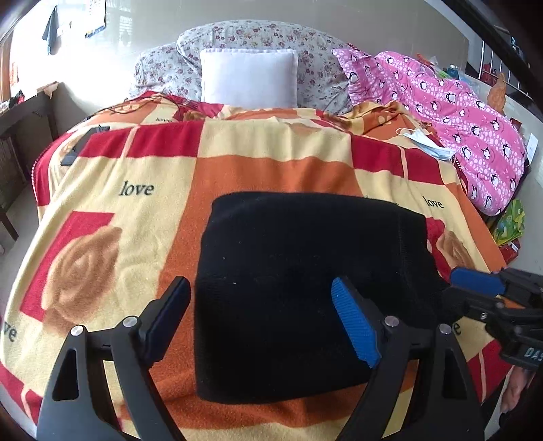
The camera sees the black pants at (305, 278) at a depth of 4.9 inches.
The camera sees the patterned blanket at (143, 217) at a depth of 8.1 inches.
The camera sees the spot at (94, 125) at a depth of 18.2 inches.
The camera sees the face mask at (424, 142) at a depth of 17.1 inches.
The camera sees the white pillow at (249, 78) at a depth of 25.2 inches.
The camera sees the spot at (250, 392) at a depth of 3.5 inches.
